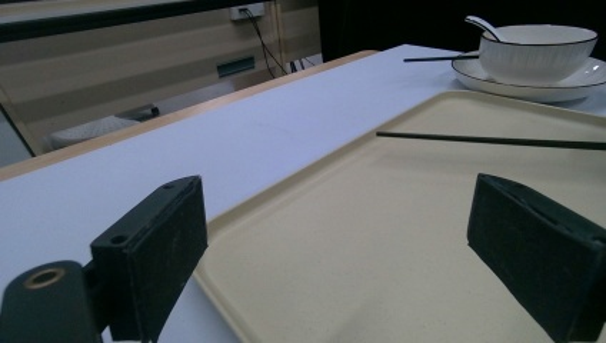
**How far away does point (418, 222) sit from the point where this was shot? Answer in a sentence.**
The distance from the camera to point (418, 222) is 22.2 centimeters.

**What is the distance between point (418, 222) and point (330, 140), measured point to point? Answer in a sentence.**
The distance separating point (418, 222) and point (330, 140) is roughly 14.2 centimeters.

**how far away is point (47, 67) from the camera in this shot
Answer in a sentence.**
The range from the camera to point (47, 67) is 107.3 centimeters.

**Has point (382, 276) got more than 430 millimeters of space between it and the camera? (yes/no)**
no

